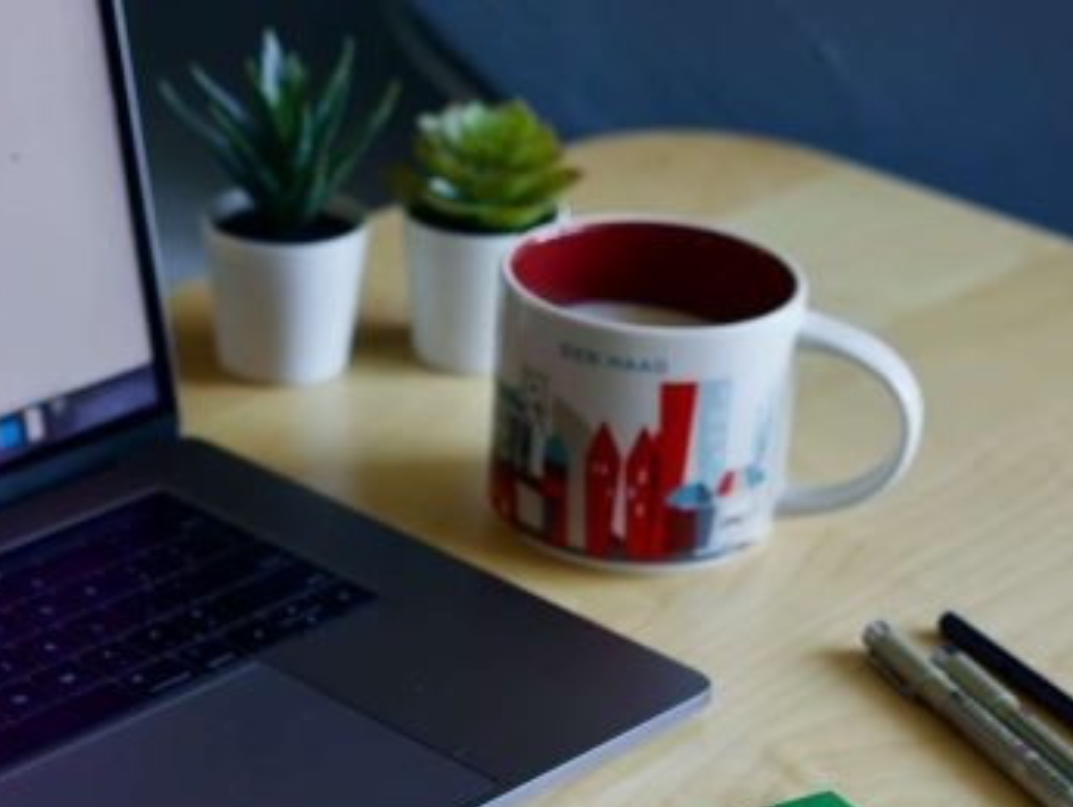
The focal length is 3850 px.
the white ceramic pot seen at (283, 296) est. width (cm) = 6.4
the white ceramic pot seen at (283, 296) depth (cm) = 124.8
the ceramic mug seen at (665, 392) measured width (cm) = 12.6
